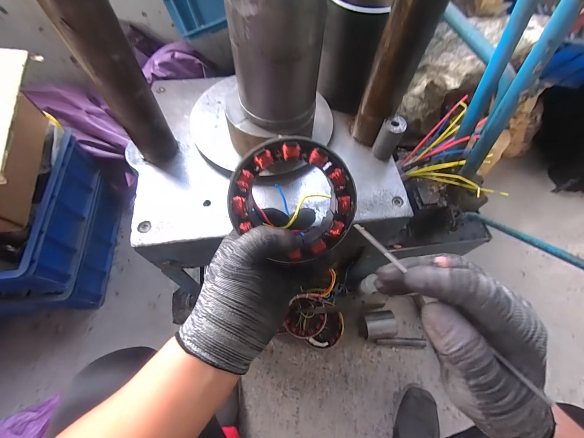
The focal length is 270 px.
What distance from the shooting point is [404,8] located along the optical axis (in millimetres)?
329

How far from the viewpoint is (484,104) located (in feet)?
1.544

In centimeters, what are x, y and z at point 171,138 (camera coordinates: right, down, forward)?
(-21.2, -14.2, 47.9)

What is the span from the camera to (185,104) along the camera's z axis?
558mm

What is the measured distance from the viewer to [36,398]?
0.694 metres

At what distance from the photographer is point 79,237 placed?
0.708m

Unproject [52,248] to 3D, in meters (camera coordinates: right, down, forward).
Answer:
(-0.550, 0.068, 0.623)

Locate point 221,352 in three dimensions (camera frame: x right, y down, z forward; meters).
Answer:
(-0.057, 0.106, 0.216)

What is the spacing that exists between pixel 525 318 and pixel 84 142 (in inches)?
38.20

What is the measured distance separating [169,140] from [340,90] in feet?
1.084

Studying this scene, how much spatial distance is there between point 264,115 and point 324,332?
59.5 cm

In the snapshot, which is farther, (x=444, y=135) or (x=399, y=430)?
(x=399, y=430)

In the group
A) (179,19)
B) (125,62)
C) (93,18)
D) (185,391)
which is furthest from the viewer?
(179,19)

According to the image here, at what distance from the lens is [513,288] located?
0.867 m

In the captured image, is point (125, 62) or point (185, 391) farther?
point (125, 62)

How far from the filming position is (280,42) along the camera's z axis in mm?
304

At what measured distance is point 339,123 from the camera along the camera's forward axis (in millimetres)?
543

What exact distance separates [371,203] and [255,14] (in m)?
0.315

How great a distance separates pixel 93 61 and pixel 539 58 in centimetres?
56.8

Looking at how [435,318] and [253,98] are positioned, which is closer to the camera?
[435,318]

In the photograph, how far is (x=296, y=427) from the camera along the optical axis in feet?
2.217

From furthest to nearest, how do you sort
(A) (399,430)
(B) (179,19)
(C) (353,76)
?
(A) (399,430), (B) (179,19), (C) (353,76)

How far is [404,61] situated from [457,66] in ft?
0.945
